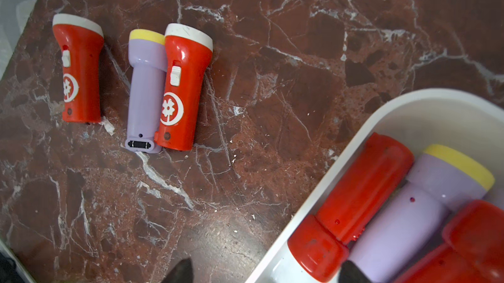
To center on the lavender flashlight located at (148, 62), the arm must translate left.
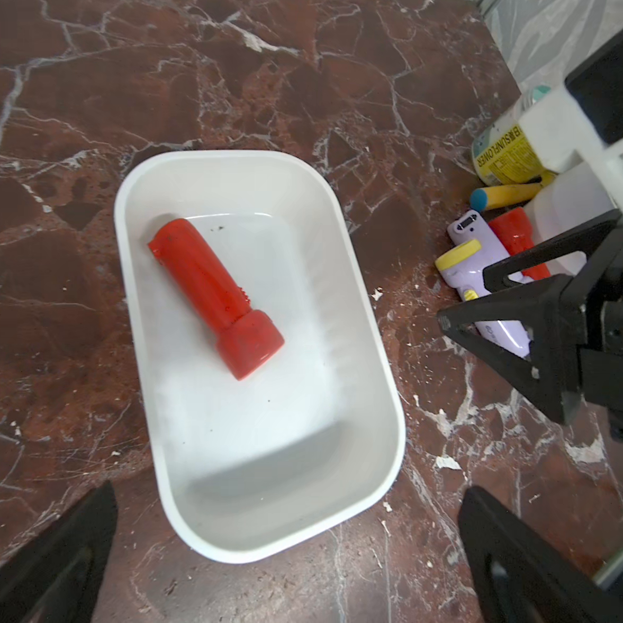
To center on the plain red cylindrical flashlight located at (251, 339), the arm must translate left.
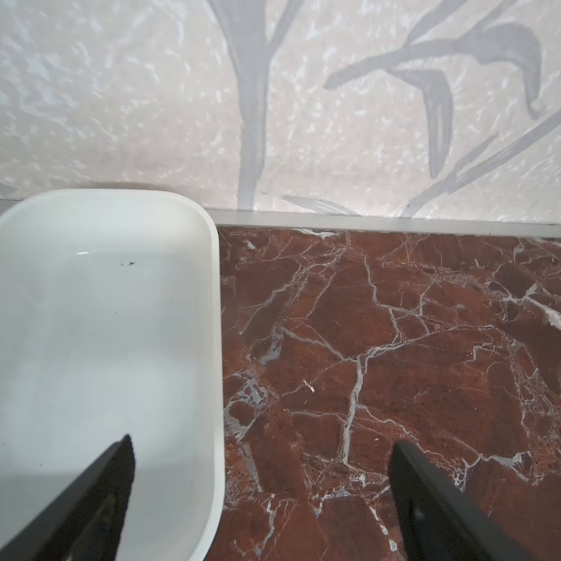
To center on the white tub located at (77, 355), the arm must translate left.
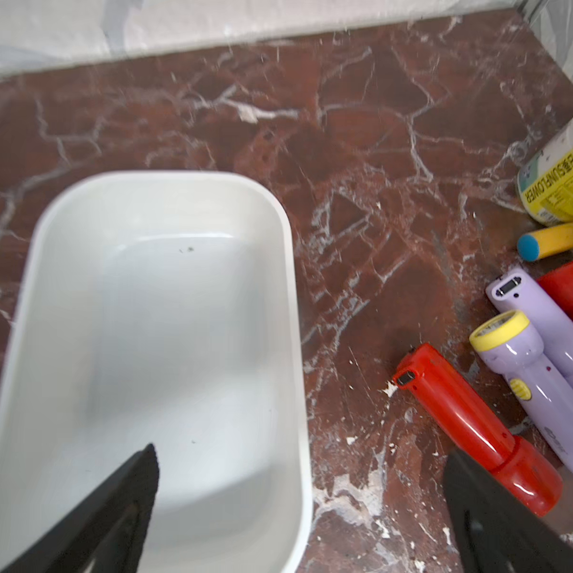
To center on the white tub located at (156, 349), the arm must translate left.
